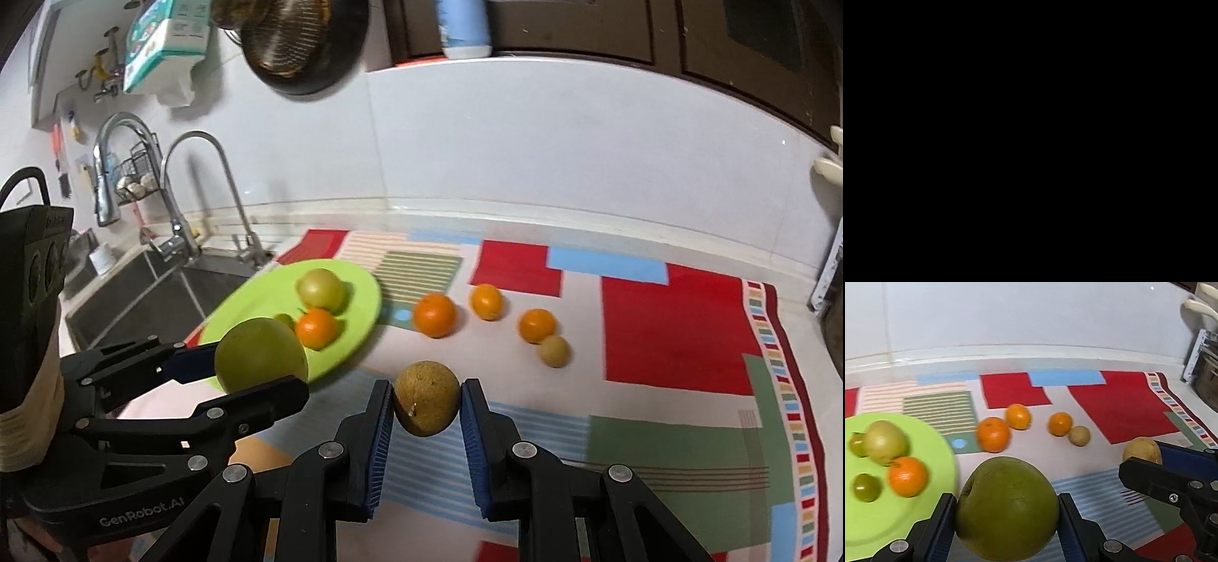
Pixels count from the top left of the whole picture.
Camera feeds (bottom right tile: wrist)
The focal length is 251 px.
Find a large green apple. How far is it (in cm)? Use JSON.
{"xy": [1006, 508], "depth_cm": 9.4}
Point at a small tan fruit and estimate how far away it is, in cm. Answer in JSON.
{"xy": [1079, 436], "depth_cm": 31.2}
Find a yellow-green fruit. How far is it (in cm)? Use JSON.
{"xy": [884, 441], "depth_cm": 23.9}
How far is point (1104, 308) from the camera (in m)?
0.413
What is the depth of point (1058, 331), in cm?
42.8
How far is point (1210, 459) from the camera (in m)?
0.116
